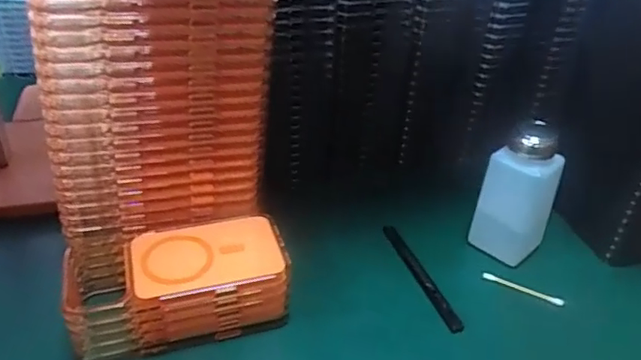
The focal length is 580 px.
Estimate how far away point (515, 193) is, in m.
0.502
